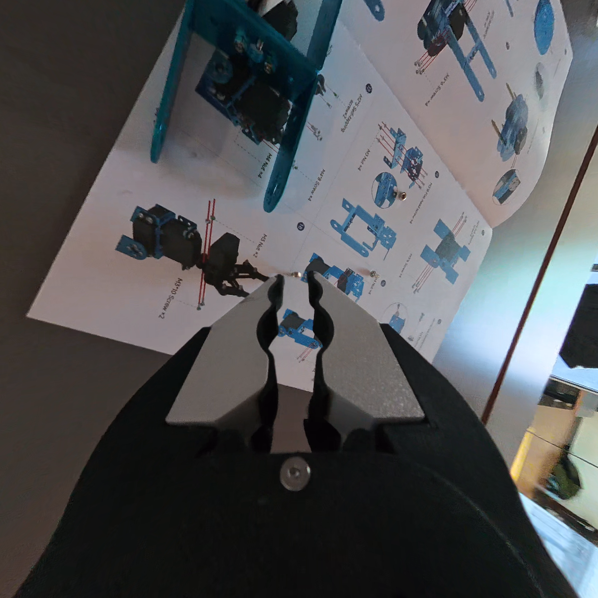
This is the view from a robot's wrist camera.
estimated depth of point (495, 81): 193 mm.
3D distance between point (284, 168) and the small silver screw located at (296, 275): 62 mm.
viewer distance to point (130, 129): 110 mm.
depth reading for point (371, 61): 155 mm.
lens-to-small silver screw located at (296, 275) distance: 162 mm.
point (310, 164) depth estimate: 152 mm.
